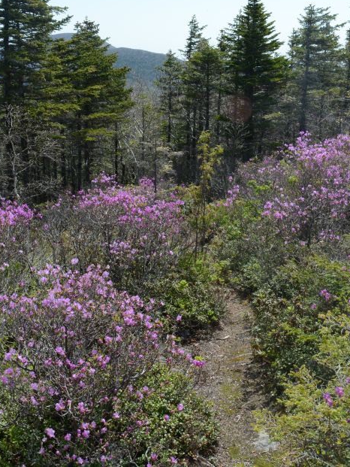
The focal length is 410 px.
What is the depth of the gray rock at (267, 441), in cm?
539.1
